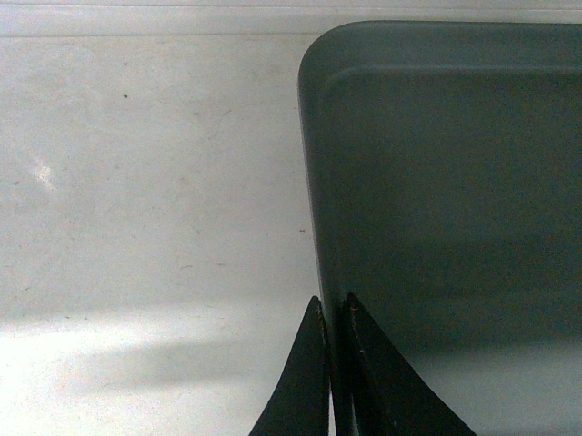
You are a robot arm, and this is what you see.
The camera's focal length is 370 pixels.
Prompt: How far away from the viewer does the tray at (455, 182) sit? Answer in a sentence.
Response: It's 12.8 cm away.

Prompt: How far away from the viewer does pixel (15, 317) sit? Answer in a sentence.
Response: It's 15.6 cm away.

Prompt: How far away from the viewer does pixel (344, 142) sit? Answer in a sentence.
Response: It's 13.4 cm away.

Prompt: How far away from the viewer does pixel (105, 298) sit? Answer in a sentence.
Response: It's 16.1 cm away.

Prompt: How far away from the viewer does pixel (513, 168) sit? Answer in a sentence.
Response: It's 13.4 cm away.

Prompt: How far away from the viewer does pixel (230, 217) sit? Answer in a sentence.
Response: It's 18.3 cm away.

